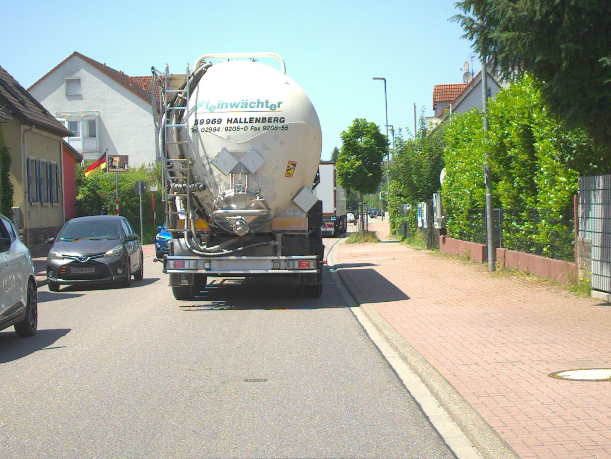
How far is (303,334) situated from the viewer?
51.5 ft

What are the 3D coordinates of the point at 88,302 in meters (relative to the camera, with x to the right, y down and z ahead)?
(-3.83, 1.28, 23.04)

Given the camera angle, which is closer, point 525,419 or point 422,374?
point 525,419

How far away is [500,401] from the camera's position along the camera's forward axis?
32.4ft

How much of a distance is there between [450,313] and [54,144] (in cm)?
3419

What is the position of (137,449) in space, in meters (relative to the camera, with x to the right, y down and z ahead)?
(-1.06, 1.38, 8.25)

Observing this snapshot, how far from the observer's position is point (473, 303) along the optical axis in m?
19.1

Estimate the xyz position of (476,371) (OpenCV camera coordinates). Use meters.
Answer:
(1.52, 1.25, 11.67)

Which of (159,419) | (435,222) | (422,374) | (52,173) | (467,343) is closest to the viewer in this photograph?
(159,419)

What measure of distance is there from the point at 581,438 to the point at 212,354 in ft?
20.2

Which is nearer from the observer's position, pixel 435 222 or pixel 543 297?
pixel 543 297

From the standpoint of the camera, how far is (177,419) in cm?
951

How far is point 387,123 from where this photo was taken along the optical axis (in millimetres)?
54364

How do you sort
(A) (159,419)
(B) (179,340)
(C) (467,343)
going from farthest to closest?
(B) (179,340) → (C) (467,343) → (A) (159,419)

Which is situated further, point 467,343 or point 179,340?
point 179,340

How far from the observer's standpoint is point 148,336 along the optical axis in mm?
15680

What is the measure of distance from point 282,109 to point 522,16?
5.08 meters

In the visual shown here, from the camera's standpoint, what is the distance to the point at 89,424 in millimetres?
9144

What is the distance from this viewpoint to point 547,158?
23813 millimetres

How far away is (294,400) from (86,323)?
8441mm

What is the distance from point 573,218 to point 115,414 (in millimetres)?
13082

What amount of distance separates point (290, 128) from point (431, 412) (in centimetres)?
1007

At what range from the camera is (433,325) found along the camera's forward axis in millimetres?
16119
